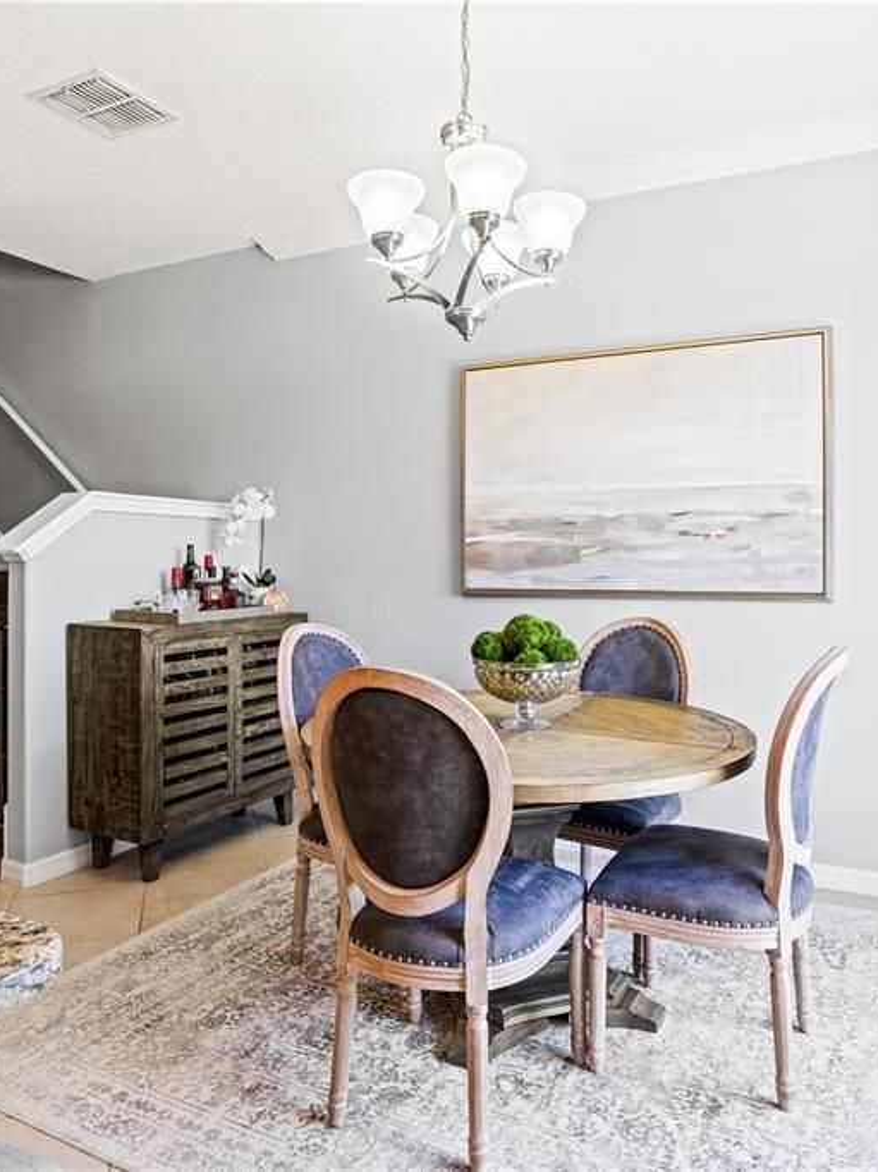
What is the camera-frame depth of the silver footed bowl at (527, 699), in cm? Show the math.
Edges: (475, 679), (579, 679)
Real size parallel to the image plane ≈ 25.2 cm
Size in the image = 579 - 475 = 104 px
Focal length ≈ 920 px
Distance = focal length · real size / size in the image = 920 · 25.2 / 104 = 222.9 cm
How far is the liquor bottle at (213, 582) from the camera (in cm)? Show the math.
Edges: (212, 554), (211, 609)
Real size parallel to the image plane ≈ 23.0 cm
Size in the image = √((212 - 211)² + (609 - 554)²) = 55 px
Distance = focal length · real size / size in the image = 920 · 23.0 / 55 = 384.7 cm
